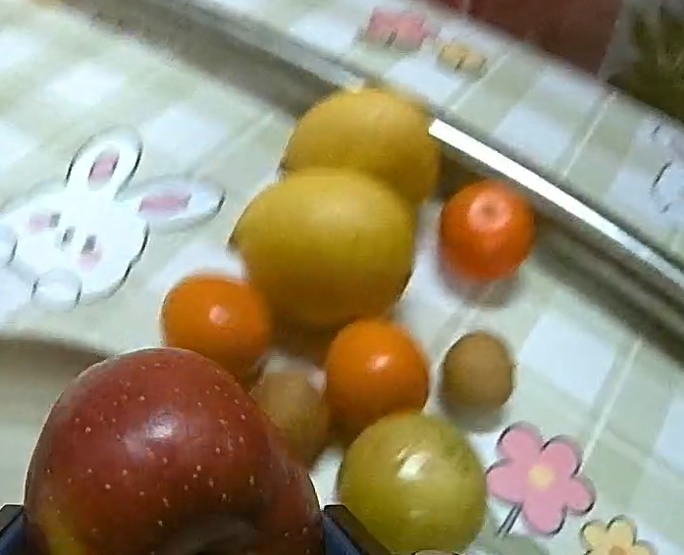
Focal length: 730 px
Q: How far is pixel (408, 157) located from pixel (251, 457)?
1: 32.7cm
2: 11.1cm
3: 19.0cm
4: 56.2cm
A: 3
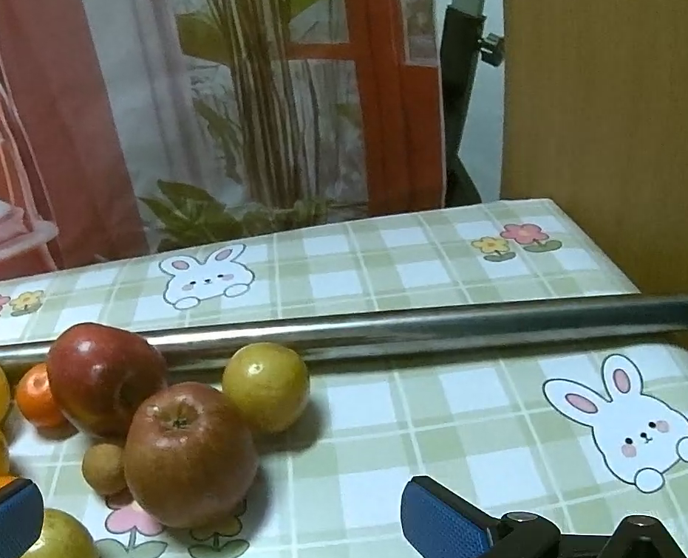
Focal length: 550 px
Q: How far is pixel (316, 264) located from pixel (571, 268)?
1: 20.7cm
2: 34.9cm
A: 1
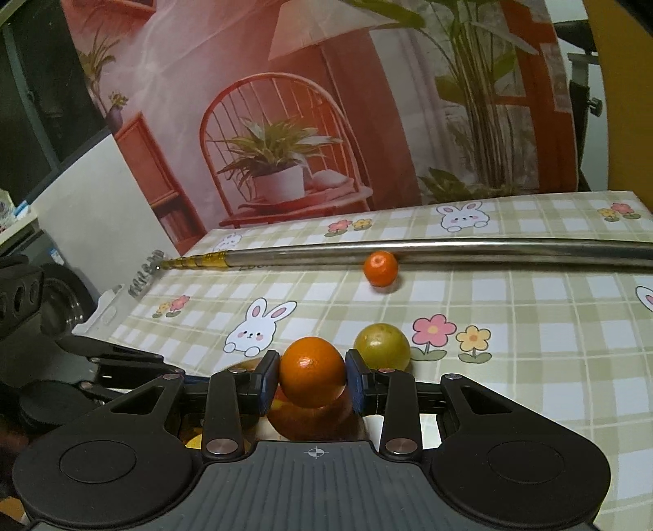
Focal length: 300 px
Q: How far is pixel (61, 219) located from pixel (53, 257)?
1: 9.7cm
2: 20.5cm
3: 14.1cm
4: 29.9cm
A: 2
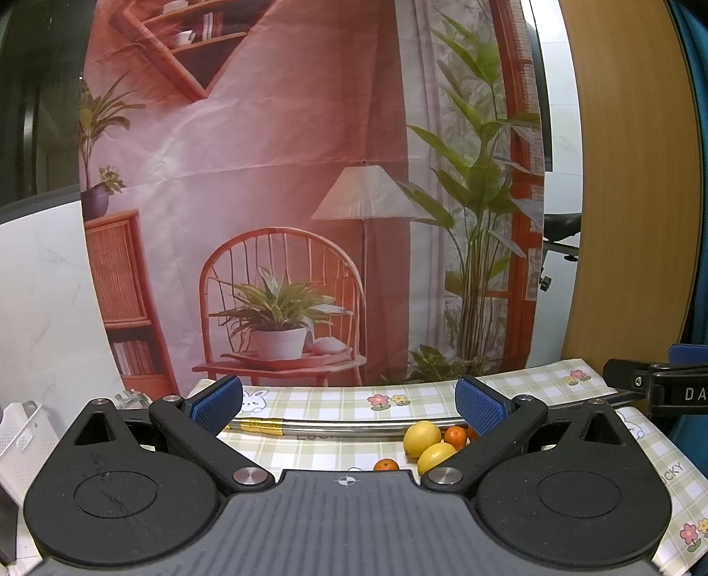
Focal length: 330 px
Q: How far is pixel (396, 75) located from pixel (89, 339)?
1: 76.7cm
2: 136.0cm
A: 2
